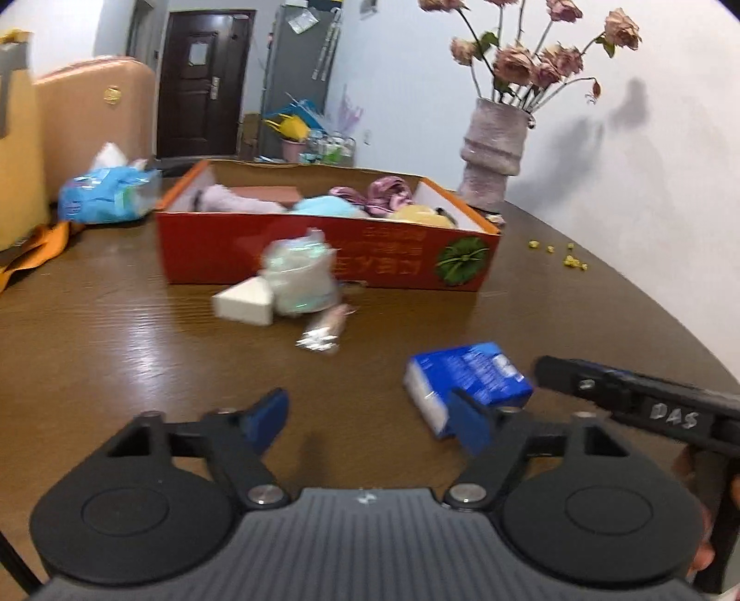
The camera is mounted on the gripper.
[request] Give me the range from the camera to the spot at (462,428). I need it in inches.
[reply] 5 inches
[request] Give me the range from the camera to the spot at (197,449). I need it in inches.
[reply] 3 inches
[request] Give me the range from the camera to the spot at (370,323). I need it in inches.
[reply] 11 inches
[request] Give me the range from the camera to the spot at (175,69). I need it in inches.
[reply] 124 inches
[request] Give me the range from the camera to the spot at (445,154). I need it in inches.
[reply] 47 inches
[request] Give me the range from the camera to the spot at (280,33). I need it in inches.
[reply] 85 inches
